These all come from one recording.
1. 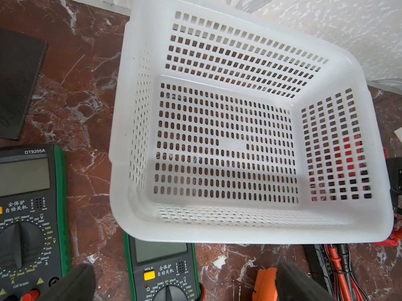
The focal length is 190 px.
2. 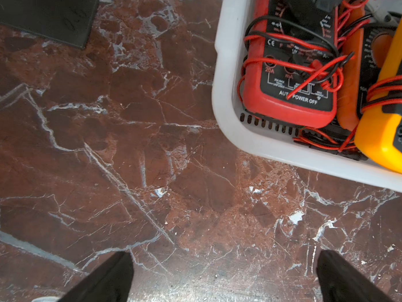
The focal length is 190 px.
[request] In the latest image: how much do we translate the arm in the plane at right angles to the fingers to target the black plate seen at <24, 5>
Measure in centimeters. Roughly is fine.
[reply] 21 cm left / 12 cm up
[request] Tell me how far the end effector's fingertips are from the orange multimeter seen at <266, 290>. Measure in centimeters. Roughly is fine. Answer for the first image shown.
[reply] 21 cm
